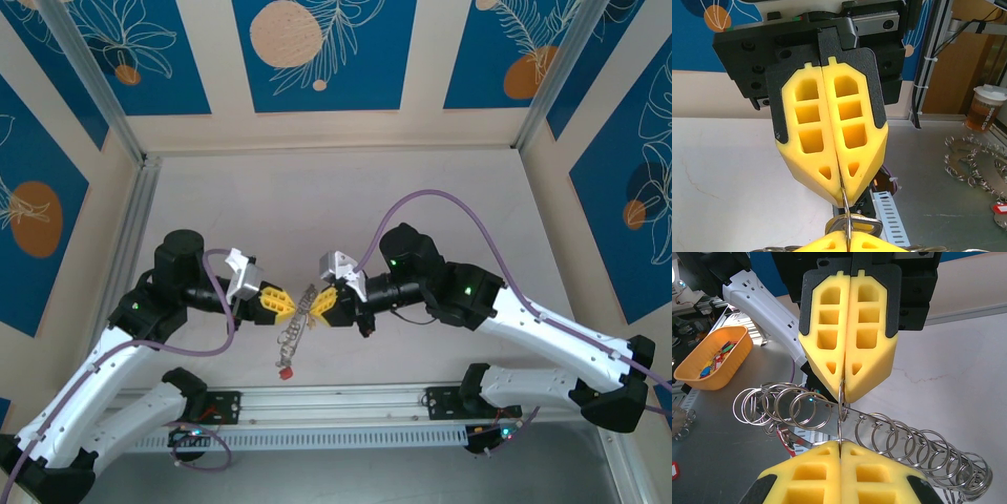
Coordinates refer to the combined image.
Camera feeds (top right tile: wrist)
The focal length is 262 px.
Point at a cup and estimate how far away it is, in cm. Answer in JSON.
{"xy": [985, 109], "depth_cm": 78.9}
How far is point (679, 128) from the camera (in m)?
0.687
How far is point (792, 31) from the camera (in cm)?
12.4
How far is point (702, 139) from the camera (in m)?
0.660
